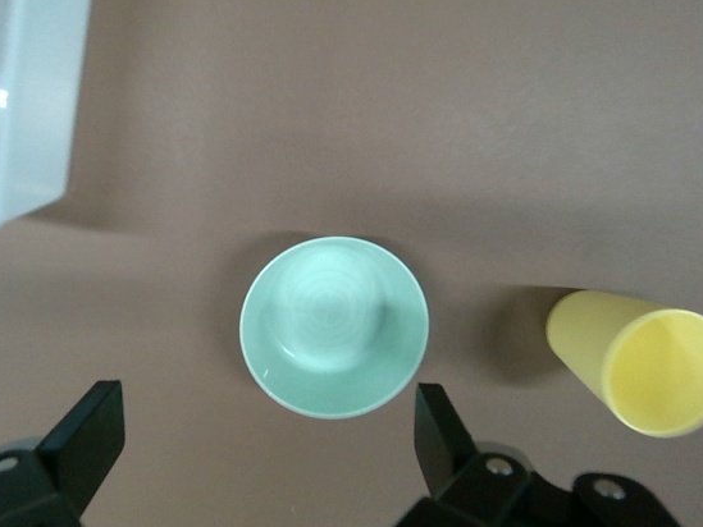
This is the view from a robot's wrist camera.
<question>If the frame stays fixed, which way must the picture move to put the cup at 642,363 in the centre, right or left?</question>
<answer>left</answer>
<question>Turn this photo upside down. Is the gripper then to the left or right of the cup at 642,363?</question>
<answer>right</answer>
